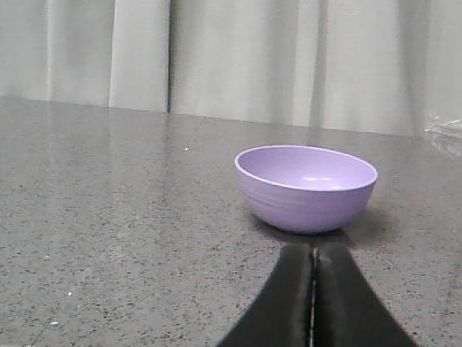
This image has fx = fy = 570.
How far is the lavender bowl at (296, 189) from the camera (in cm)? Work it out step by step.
Real span ≈ 11.5 cm
Edges: (241, 189), (372, 189)
Span in pixels = 372 - 241 = 131 px
Distance = focal length * real span / span in pixels = 570 * 11.5 / 131 = 50.0 cm
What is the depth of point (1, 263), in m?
0.42
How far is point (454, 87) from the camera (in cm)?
98.1
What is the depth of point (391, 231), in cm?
55.0
